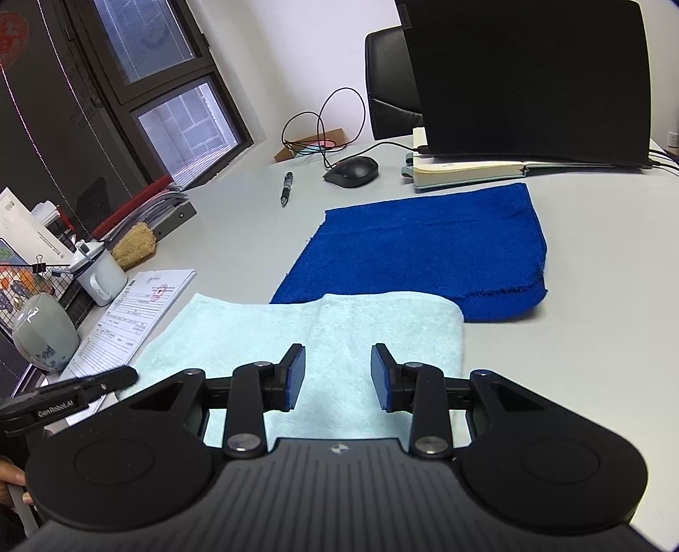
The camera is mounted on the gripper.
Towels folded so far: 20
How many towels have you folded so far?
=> 20 towels
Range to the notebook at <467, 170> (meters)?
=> 0.343 m.
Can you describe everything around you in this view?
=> I'm looking over a pale desk with a light mint towel and a dark blue towel laid out in front of my gripper. Behind them are a black screen resting by some books, a wired black mouse, a pen and a black chair. On the left there are printed papers, a mug, a rounded ceramic container, a tan sponge-like item and a wire basket, with a dark-framed window beyond.
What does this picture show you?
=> It shows a light-coloured office desk with two cloths spread in front of a black gripper, and a dark screen, a mouse and assorted desk items around them.
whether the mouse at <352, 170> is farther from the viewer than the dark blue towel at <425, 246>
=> Yes
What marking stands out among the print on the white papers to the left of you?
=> A red stamp-like mark
